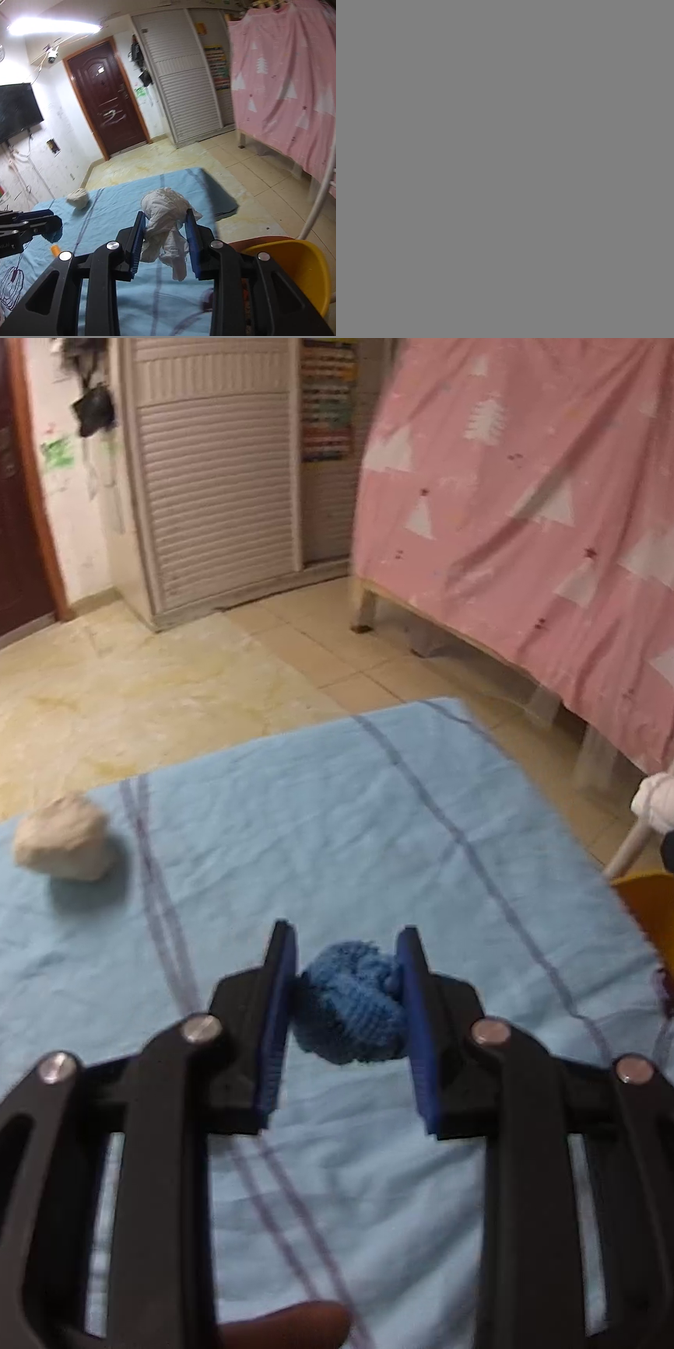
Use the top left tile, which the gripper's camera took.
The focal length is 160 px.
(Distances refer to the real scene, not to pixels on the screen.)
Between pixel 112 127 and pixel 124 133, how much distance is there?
0.744 feet

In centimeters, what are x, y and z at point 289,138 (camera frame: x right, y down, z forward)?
(96.1, -24.7, 97.6)

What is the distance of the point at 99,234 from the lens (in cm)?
24.8

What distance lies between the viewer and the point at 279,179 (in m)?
1.173

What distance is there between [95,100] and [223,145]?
209.3cm

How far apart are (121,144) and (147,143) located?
45.1cm

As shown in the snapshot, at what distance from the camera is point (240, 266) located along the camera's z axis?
2.24 inches

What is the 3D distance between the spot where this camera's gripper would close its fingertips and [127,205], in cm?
18.8

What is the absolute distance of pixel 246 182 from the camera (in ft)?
4.259

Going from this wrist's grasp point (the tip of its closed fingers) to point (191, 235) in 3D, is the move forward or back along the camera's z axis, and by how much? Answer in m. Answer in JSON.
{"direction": "back", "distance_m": 0.041}

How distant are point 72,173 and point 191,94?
6.388ft

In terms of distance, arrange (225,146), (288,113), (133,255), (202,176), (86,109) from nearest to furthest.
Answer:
(133,255)
(202,176)
(288,113)
(225,146)
(86,109)

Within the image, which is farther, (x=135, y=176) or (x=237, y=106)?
(x=135, y=176)

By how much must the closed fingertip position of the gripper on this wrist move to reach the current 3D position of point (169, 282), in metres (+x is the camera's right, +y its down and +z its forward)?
(0.004, 0.089, 0.022)

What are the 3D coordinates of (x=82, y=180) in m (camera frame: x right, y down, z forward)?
(-1.292, 0.174, 2.163)

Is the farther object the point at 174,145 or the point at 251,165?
the point at 174,145

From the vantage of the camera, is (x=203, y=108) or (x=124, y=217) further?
(x=203, y=108)

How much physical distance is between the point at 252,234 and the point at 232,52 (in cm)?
171.8

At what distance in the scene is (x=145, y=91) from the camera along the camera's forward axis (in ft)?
7.671

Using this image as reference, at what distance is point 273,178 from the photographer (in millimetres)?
1208

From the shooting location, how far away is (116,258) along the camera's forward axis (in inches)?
2.70

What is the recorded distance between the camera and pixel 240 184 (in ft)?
4.260

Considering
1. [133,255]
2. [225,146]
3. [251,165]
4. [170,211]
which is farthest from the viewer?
[225,146]

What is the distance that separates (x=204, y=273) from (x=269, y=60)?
1.502 meters

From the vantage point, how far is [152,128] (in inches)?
105.61

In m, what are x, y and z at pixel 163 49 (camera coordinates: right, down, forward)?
(-0.039, -1.509, 1.593)

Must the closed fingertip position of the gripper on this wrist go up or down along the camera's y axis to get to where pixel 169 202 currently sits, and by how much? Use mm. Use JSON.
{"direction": "up", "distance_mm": 19}
